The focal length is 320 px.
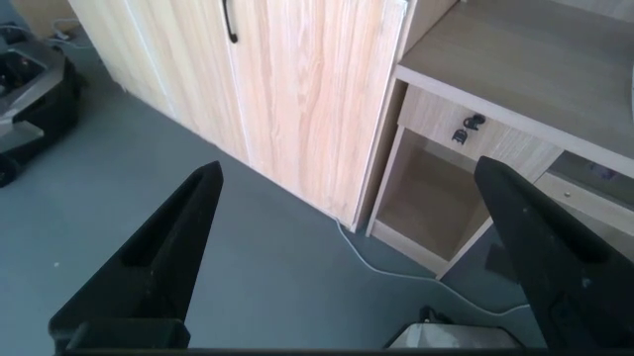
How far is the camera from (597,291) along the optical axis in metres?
0.074

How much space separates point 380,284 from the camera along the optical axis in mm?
1138

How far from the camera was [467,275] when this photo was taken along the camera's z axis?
117.4 centimetres

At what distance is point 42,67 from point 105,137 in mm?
353

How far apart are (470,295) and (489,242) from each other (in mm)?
243

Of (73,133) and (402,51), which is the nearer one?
(402,51)

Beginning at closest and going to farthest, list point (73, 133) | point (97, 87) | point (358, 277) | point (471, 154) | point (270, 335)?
point (471, 154) → point (270, 335) → point (358, 277) → point (73, 133) → point (97, 87)

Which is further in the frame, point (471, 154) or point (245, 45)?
point (245, 45)

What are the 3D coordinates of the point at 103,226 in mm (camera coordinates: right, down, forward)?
(-794, 157, 1216)

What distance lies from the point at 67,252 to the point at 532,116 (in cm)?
143.1

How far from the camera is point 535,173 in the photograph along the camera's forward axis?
637 mm

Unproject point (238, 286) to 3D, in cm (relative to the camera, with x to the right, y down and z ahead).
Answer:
(-26.2, 34.5, 110.5)

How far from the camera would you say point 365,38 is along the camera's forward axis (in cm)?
61.0

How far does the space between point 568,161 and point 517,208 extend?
0.687 m

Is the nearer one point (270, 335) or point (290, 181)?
point (270, 335)

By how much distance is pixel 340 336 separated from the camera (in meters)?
1.029

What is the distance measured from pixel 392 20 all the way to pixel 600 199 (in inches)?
20.12

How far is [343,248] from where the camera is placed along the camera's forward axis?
120.9cm

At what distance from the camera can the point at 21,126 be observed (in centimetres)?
124.3

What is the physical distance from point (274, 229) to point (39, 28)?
5.759 feet

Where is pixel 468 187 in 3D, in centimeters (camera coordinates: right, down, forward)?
(57.6, 0.9, 122.1)

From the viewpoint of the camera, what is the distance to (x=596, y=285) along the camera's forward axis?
7.5cm

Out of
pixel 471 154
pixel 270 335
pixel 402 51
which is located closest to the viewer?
pixel 402 51
